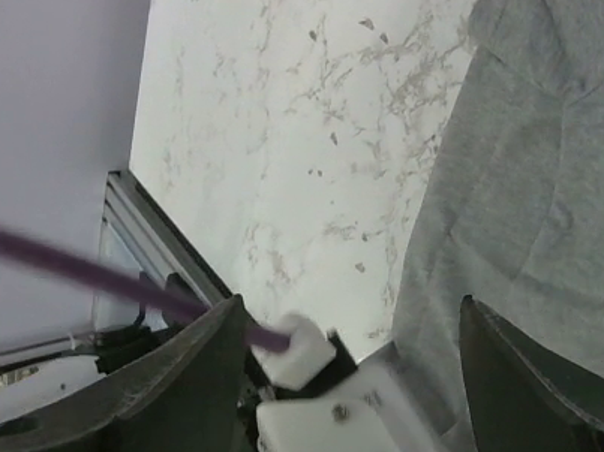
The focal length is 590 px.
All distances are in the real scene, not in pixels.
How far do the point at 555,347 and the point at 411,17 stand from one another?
0.235 meters

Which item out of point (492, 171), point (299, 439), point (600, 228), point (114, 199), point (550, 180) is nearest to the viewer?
point (299, 439)

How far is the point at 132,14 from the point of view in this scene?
73.8 cm

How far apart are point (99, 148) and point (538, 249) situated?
0.648 m

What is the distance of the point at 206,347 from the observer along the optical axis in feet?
0.375

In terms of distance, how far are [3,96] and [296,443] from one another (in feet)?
2.200

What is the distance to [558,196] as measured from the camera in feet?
1.051

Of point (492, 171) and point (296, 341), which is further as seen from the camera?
point (492, 171)

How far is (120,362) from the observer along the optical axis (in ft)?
1.752

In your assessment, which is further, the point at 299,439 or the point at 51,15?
the point at 51,15

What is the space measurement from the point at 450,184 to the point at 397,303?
9.9 centimetres

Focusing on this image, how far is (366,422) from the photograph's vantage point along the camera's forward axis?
0.178 meters

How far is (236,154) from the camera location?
1.920 ft

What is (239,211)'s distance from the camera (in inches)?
23.37

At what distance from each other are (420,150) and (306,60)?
140 mm

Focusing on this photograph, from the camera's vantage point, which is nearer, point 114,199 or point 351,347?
point 351,347

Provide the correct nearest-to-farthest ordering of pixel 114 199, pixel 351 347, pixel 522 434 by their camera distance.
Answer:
pixel 522 434 < pixel 351 347 < pixel 114 199

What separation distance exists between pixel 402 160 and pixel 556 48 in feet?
0.442

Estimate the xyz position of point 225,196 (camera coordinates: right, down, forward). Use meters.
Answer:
(-0.077, -0.030, 0.611)

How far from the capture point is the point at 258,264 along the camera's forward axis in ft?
1.897

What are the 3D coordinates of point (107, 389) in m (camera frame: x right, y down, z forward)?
(-0.030, 0.025, 0.094)

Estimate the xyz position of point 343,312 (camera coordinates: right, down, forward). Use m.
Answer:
(0.036, 0.072, 0.486)

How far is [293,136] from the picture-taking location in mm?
510
